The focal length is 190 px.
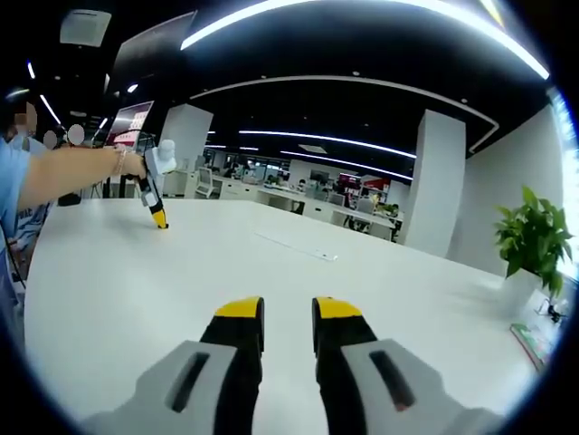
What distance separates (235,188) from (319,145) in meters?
2.386

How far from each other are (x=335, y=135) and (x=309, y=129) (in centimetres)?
63.4

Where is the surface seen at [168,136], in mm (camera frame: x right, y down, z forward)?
(-2950, -1948, 3728)

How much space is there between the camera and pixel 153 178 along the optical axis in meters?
0.323

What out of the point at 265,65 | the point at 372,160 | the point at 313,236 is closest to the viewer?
the point at 313,236

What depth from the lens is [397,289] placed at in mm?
345

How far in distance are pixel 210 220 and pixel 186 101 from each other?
4.614 meters

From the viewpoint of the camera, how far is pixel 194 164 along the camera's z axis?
360.0cm

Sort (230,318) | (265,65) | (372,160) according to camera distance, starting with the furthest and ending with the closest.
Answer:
(372,160) → (265,65) → (230,318)

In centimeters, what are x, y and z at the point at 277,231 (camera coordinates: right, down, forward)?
(-3.8, 5.1, 62.3)

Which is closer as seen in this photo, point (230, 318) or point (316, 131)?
point (230, 318)

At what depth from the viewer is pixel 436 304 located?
0.279 metres

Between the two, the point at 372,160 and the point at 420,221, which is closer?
the point at 420,221

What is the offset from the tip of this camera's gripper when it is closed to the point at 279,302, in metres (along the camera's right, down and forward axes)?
(-0.025, 0.063, 0.117)

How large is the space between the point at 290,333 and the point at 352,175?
174.43 inches

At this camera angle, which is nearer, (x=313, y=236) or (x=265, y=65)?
(x=313, y=236)

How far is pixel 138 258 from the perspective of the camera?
0.231m

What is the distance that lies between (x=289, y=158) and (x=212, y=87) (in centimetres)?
235.1

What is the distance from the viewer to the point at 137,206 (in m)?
0.486

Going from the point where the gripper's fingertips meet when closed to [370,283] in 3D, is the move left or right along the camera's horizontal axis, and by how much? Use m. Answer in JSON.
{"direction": "right", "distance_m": 0.160}

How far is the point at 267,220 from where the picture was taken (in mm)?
764

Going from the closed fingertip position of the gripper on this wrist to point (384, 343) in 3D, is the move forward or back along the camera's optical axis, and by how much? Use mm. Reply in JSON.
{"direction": "back", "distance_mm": 71}

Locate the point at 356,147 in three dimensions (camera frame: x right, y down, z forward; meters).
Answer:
(1.542, -1.558, 3.970)

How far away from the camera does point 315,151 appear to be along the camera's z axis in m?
4.111

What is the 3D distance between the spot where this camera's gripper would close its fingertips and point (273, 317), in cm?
10.9

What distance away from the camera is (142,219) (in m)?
0.390

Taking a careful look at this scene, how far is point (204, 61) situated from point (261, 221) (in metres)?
2.968
